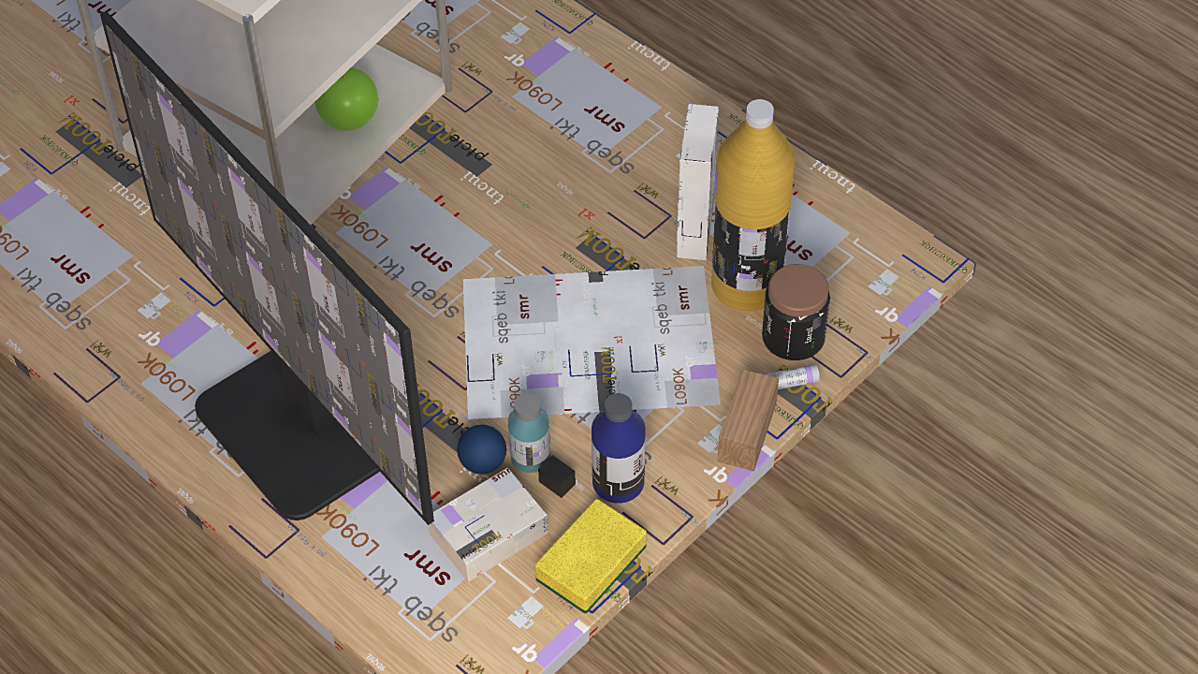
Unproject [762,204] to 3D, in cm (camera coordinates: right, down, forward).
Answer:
(18.6, -15.1, 251.4)

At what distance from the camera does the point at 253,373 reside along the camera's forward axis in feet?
8.56

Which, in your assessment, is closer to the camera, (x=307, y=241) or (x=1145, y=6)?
(x=307, y=241)

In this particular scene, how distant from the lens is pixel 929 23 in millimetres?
4212

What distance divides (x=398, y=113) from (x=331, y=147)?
0.10m

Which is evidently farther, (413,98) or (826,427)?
(826,427)

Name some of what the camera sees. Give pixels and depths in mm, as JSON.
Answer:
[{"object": "bottle", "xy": [618, 450], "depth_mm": 2423}]

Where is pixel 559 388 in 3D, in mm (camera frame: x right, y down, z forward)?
(-47, 60, 2605)

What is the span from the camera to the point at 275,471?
2.52 metres

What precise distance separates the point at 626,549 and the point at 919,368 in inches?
55.08

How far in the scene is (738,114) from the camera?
9.406 feet

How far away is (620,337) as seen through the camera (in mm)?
2650

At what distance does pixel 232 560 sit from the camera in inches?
137.95

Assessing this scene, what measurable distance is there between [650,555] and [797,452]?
1187 millimetres

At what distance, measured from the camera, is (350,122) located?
2.79 meters

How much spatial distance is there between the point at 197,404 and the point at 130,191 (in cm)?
36.1

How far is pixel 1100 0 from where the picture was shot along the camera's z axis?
424.7 cm

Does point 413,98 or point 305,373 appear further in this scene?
point 413,98
